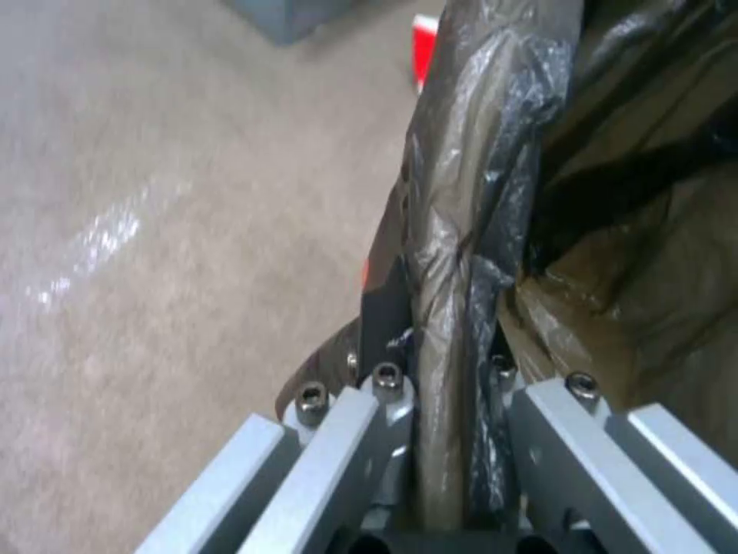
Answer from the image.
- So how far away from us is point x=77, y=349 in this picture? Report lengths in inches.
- 15.2 in.
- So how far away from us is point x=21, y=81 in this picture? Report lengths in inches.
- 20.4 in.
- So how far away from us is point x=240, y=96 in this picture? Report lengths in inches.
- 24.9 in.
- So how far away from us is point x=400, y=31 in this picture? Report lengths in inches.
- 35.1 in.
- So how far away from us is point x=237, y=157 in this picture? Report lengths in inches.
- 22.3 in.
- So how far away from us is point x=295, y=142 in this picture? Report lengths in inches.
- 24.3 in.
